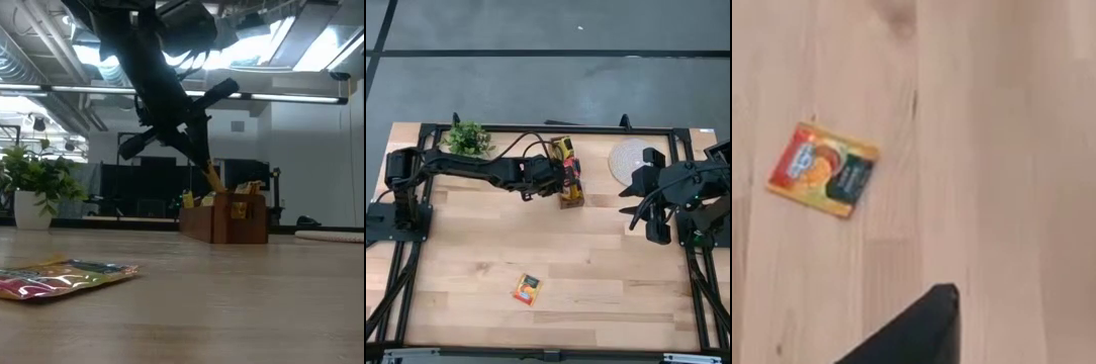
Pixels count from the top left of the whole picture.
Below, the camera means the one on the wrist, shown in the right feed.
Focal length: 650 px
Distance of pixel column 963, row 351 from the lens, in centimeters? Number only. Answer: 49.0
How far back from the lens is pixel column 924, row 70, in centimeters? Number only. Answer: 59.1
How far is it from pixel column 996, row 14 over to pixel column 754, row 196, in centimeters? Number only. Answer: 27.1
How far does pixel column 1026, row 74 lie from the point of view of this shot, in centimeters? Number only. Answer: 58.0
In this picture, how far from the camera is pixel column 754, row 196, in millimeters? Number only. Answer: 557
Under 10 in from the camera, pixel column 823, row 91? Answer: nope
